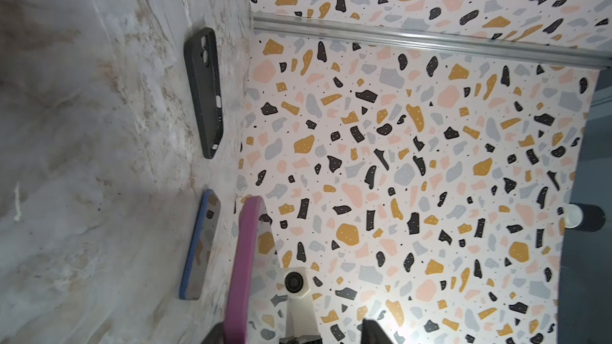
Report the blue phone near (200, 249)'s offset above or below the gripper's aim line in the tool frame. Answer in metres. down by 0.152 m
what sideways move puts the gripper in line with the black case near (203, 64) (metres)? left by 0.111 m
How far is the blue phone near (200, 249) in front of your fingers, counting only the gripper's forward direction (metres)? approx. 0.239 m
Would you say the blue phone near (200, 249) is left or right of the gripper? left
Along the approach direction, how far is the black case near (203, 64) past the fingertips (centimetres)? approx. 29.0 cm
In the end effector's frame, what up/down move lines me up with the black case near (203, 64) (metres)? up by 0.071 m
